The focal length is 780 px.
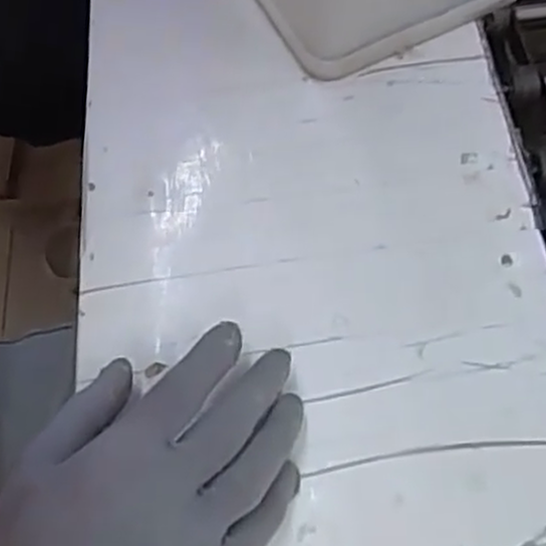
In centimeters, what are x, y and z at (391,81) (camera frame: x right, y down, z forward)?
(6.7, -11.0, 44.1)

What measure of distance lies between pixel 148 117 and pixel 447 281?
0.186m

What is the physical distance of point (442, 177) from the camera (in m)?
0.410

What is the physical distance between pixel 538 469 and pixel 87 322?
21.3 centimetres

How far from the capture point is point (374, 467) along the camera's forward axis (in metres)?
0.357

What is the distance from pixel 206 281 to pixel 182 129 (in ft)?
0.309

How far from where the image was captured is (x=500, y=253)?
39.4cm

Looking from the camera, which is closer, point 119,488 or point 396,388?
point 119,488

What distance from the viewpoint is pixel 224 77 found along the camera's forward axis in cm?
44.6

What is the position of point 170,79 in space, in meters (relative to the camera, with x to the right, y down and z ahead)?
(-0.061, -0.114, 0.448)

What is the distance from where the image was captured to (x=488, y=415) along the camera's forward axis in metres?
0.365

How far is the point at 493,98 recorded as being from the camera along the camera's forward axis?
430mm

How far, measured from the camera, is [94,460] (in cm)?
30.7

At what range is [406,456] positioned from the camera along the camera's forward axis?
14.10 inches

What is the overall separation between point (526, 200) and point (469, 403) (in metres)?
0.110

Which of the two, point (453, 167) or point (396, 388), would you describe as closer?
point (396, 388)

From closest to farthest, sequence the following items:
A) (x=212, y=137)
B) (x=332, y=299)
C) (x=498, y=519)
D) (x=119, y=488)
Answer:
(x=119, y=488) < (x=498, y=519) < (x=332, y=299) < (x=212, y=137)

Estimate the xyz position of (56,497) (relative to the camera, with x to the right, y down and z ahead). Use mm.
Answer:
(-82, 83, 305)

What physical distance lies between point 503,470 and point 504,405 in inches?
1.09

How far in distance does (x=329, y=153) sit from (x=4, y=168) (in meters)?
1.052

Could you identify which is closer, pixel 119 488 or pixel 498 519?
pixel 119 488

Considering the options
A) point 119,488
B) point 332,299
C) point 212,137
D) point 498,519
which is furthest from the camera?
point 212,137

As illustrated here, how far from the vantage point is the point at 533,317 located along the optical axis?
380mm
